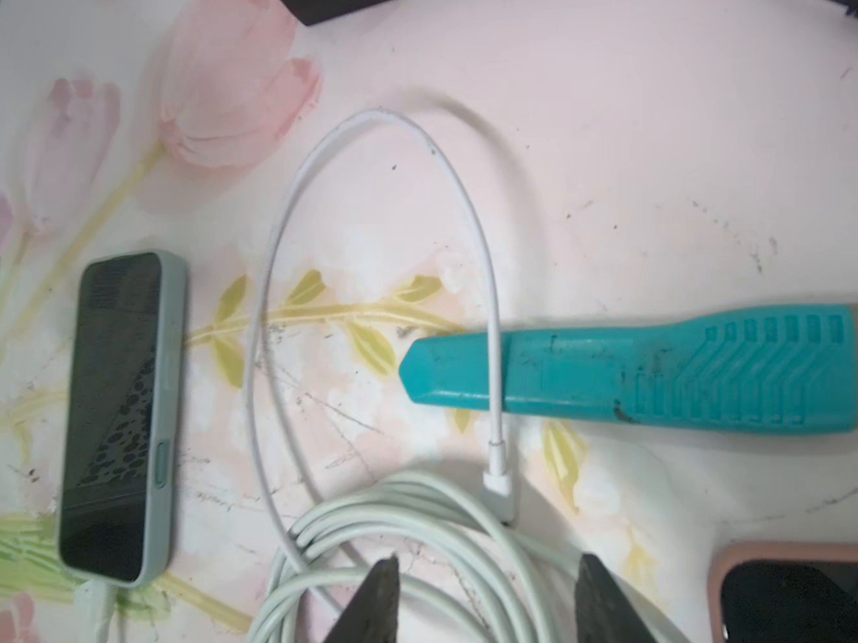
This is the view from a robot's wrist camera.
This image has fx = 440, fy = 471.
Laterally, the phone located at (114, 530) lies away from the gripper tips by 0.176 metres left.
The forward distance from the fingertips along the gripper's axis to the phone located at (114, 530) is 0.082 metres.
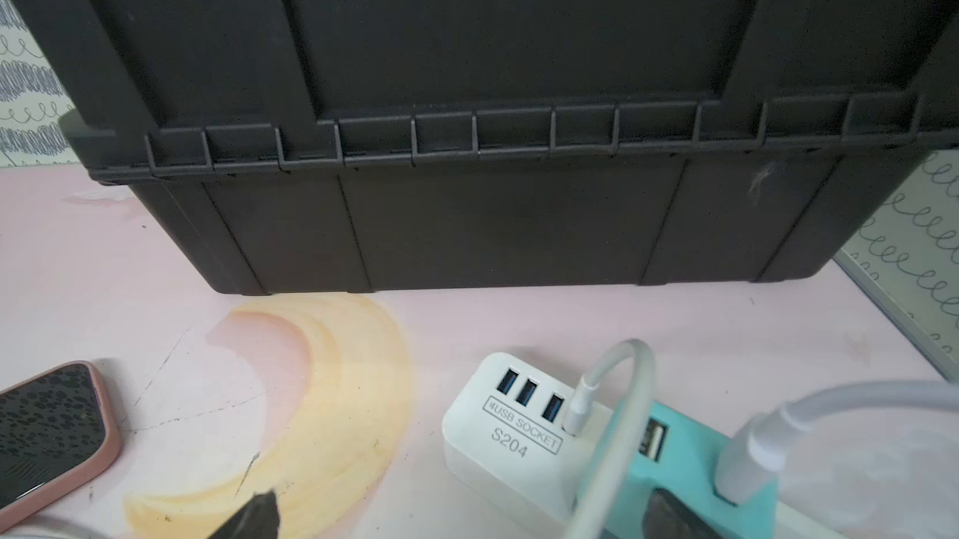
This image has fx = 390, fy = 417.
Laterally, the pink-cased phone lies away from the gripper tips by 0.176 metres left.
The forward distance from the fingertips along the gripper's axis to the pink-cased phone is 0.059 metres.
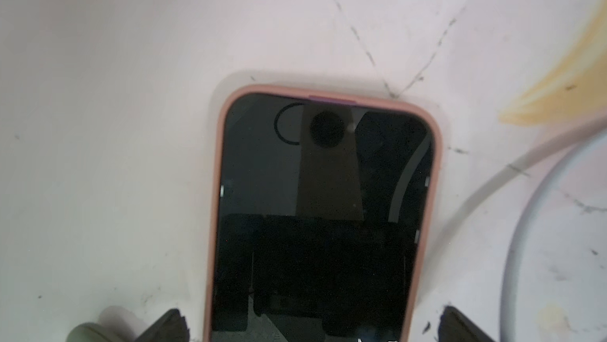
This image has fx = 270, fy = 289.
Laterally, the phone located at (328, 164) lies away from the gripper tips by 0.006 metres right.
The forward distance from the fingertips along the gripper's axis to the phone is 0.020 metres.
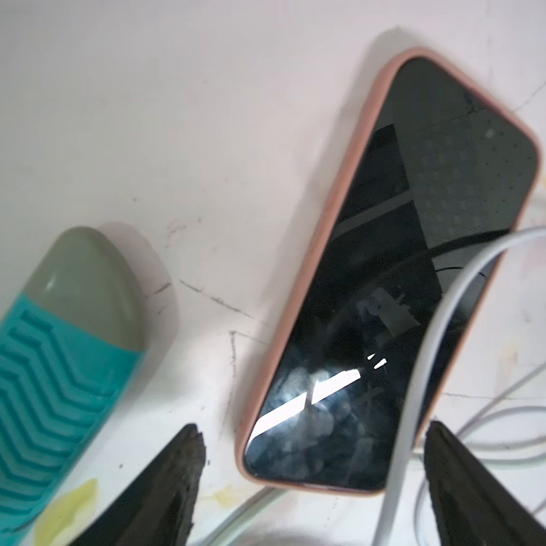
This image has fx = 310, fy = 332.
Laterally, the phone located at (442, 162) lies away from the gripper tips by 0.042 metres right.
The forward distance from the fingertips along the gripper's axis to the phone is 0.042 metres.
